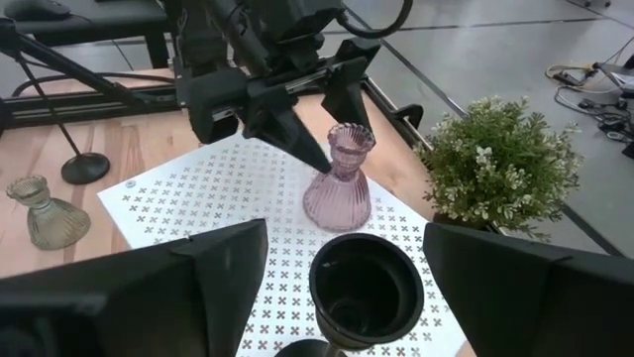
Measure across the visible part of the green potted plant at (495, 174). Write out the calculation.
True size: about 14.9 cm
Edges: (488, 222), (508, 102)
Size in the image = sqrt((508 - 488)^2 + (222 - 102)^2) = 122 px
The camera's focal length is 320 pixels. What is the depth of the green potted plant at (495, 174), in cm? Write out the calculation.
Depth = focal length * true size / size in the image = 320 * 14.9 / 122 = 39.1 cm
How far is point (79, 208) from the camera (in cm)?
47.4
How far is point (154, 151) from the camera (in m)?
0.574
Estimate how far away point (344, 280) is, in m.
0.106
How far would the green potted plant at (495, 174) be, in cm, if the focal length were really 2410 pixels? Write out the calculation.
Depth = focal length * true size / size in the image = 2410 * 14.9 / 122 = 294.3 cm
